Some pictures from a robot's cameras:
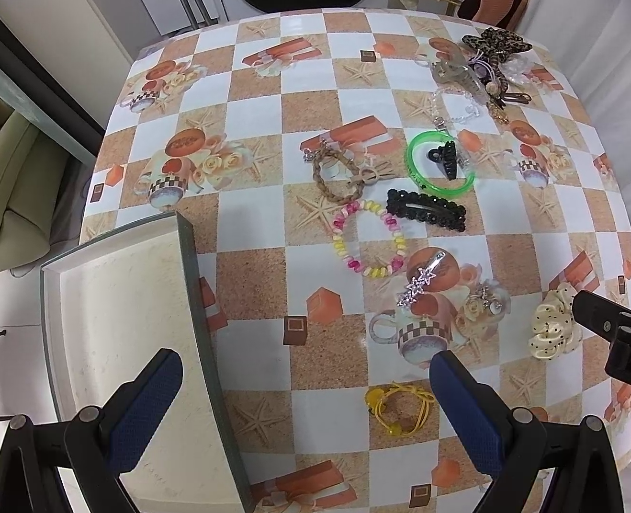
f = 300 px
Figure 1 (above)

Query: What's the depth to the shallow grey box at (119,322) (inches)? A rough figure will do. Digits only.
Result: 10
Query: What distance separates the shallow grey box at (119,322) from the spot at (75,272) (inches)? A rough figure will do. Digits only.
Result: 4
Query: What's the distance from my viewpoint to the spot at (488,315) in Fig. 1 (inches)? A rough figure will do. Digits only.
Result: 10
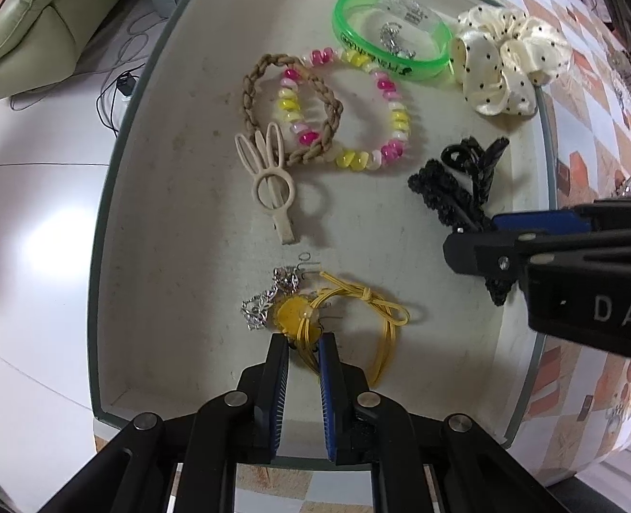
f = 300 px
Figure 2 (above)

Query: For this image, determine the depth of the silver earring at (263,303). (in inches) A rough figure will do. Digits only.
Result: 5
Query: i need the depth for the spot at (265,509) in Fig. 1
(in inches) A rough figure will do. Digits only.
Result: 8
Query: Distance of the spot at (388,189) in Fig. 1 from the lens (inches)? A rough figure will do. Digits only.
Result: 11
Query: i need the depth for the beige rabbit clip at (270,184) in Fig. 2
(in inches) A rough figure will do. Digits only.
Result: 5
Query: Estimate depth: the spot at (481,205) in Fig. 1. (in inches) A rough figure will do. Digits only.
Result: 11
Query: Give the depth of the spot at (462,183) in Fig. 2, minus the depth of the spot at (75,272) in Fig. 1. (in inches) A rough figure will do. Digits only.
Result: -5
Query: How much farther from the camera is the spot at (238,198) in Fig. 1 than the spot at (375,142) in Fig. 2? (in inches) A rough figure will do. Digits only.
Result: 6
